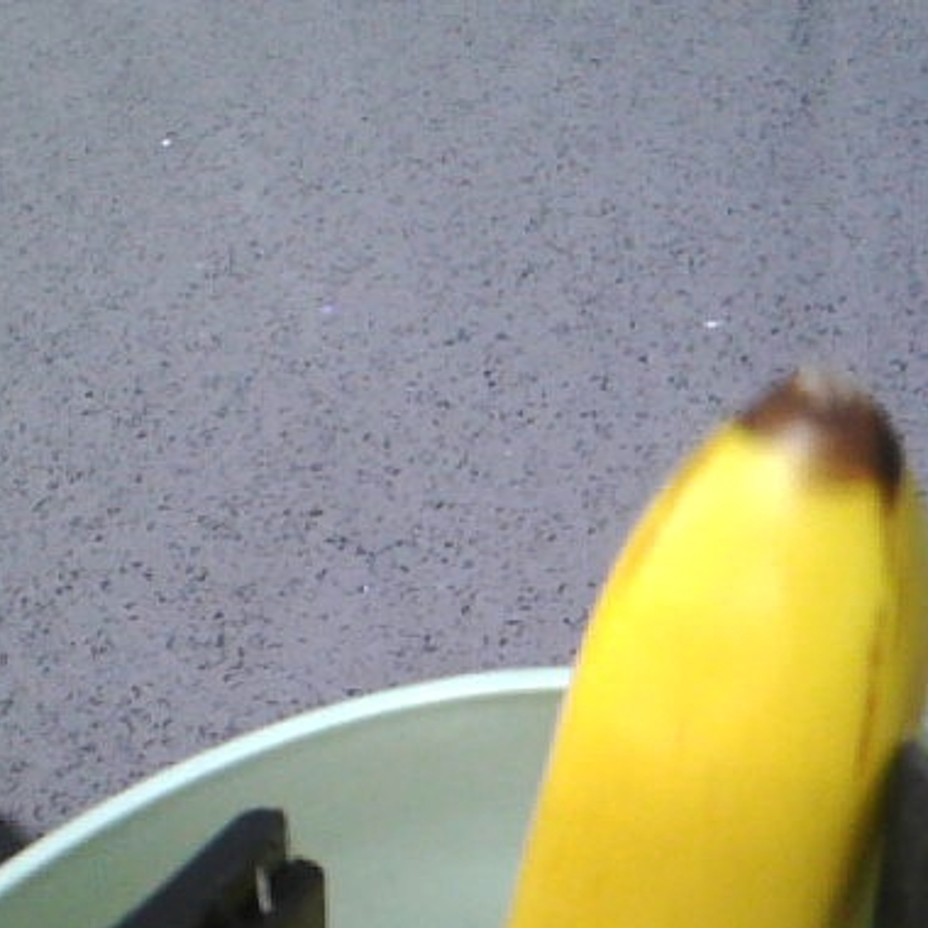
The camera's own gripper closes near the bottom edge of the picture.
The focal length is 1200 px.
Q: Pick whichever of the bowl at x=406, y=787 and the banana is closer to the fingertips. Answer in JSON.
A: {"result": "banana"}
